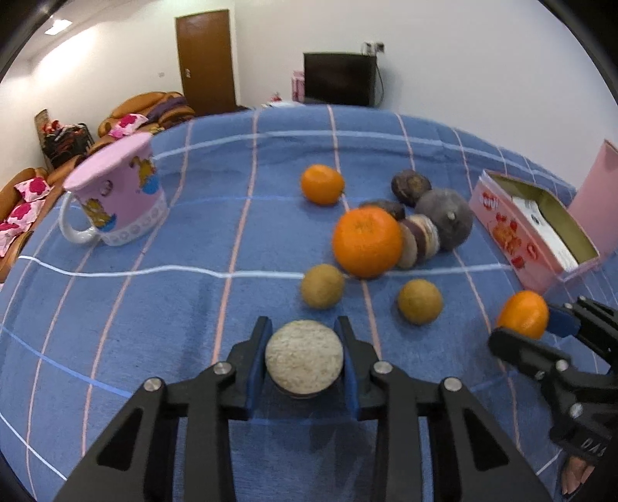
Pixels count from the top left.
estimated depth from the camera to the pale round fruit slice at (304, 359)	3.4 inches
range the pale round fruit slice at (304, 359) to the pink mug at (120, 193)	7.6 inches
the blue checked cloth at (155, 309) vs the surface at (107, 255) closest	the blue checked cloth at (155, 309)
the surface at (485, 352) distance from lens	4.5 inches
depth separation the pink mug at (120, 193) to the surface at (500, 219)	0.9 inches
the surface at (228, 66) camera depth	109.8 inches
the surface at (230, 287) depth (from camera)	5.9 inches
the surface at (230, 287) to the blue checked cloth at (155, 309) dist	2.2 inches
